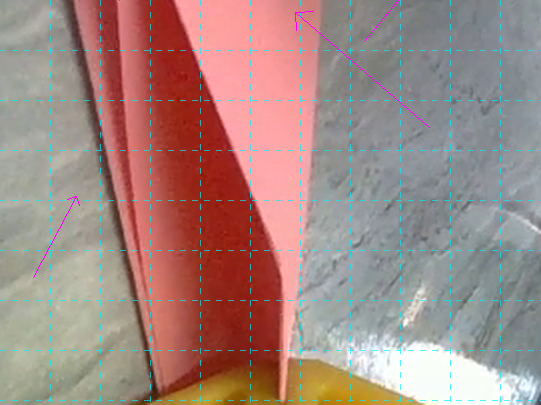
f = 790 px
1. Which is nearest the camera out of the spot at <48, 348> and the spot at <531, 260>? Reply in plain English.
The nearer to the camera, of the spot at <48, 348> and the spot at <531, 260>, is the spot at <48, 348>.
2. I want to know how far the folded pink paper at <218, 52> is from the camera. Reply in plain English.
The z-distance from the camera to the folded pink paper at <218, 52> is 0.077 m.
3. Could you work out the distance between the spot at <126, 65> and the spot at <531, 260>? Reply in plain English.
In the real scene, the spot at <126, 65> and the spot at <531, 260> are separated by 0.196 m, point to point.
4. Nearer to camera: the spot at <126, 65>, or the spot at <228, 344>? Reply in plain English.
For the spot at <126, 65> versus the spot at <228, 344>, closer to the camera is the spot at <126, 65>.
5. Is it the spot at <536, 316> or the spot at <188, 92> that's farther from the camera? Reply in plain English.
Of the spot at <536, 316> and the spot at <188, 92>, the camera is farther from the spot at <536, 316>.
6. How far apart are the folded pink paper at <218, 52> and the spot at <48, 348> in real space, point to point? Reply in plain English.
Measured point to point, the folded pink paper at <218, 52> and the spot at <48, 348> are 0.032 m apart.
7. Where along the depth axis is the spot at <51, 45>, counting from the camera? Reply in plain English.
From the lens, the spot at <51, 45> is about 0.063 m away.
